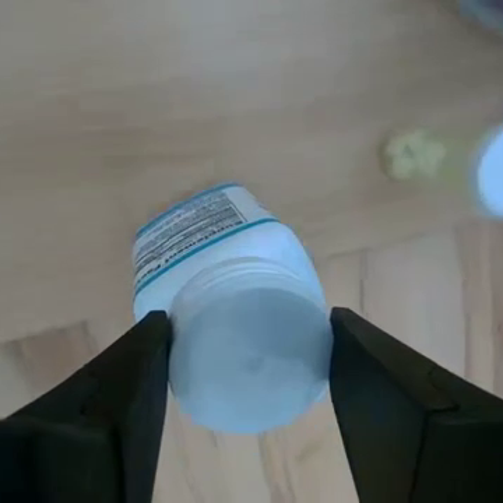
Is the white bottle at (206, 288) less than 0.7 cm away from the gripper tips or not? No.
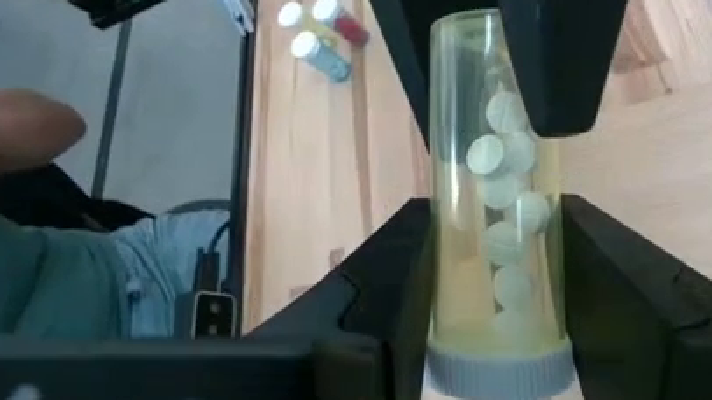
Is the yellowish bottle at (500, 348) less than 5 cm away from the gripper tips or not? Yes.
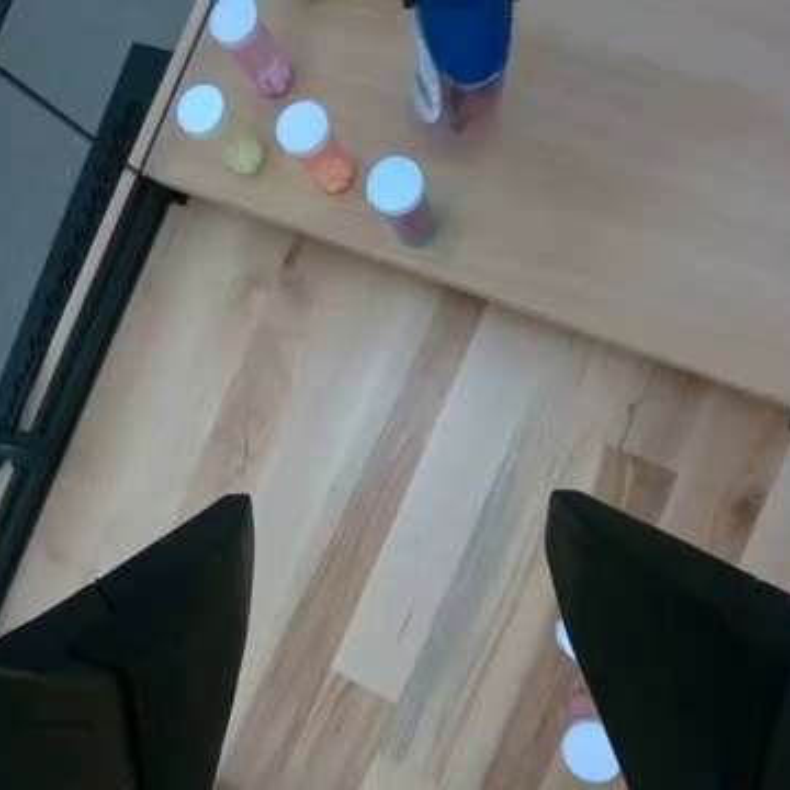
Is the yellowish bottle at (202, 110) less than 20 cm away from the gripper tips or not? No.
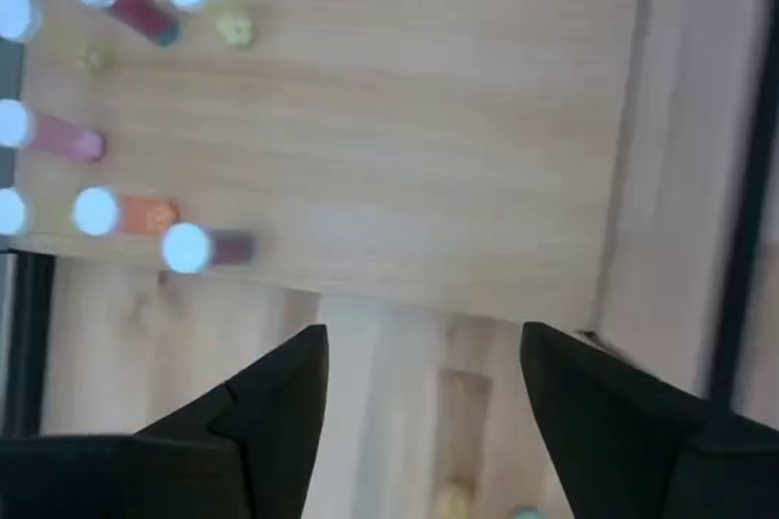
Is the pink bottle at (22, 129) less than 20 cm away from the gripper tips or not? No.
